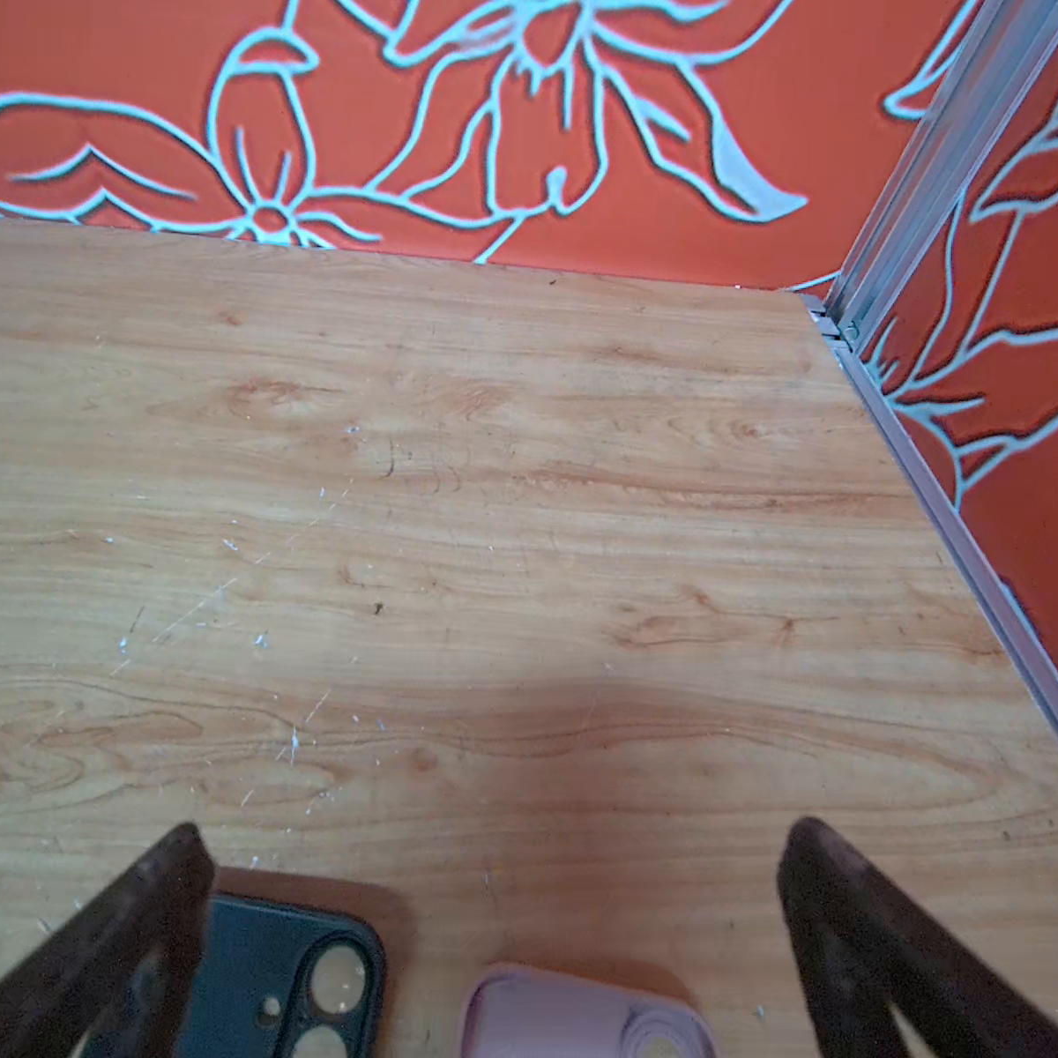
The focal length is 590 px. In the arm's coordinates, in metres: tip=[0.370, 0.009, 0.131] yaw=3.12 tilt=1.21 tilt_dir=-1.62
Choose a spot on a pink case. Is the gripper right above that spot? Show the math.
Pink case: at (531, 1011)
Where the gripper would land: (470, 971)
Offset right in the image ≈ 0.018 m
Offset up in the image ≈ -0.009 m
Image right, in the arm's axes = (cos(yaw), sin(yaw)) = (cos(3.12), sin(3.12)) = (-1.000, 0.022)
Image up, in the arm's axes = (-sin(yaw), cos(yaw)) = (-0.022, -1.000)
Move = offset right × image right + offset up × image up = 0.018 × (-1.000, 0.022) + (-0.009) × (-0.022, -1.000) = (-0.018, 0.009) m
Target = tip + move = (0.370, 0.009) + (-0.018, 0.009) = (0.352, 0.018) m
Distance to move = √((-0.018)² + 0.009²) = 0.02012 m
Lined up (within 0.02 m)? 0.02012 ≥ 0.02, so no
